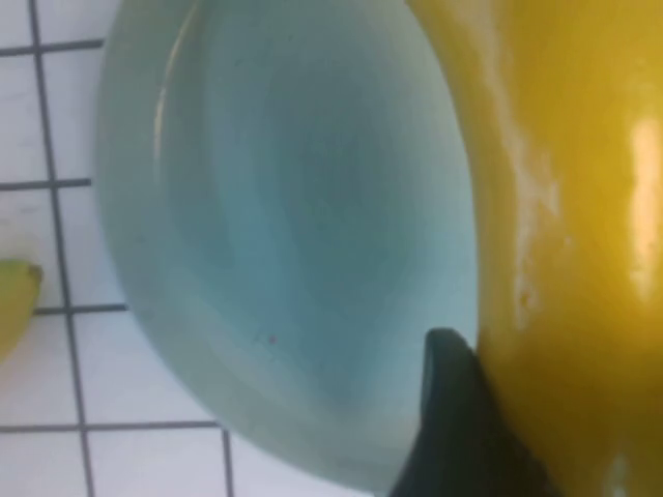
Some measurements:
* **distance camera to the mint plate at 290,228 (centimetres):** 18.9
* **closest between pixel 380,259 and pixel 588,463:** pixel 588,463
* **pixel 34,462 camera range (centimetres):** 21.4
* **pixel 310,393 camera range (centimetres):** 19.5
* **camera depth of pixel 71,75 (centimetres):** 18.9
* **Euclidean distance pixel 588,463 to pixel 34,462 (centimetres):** 19.3
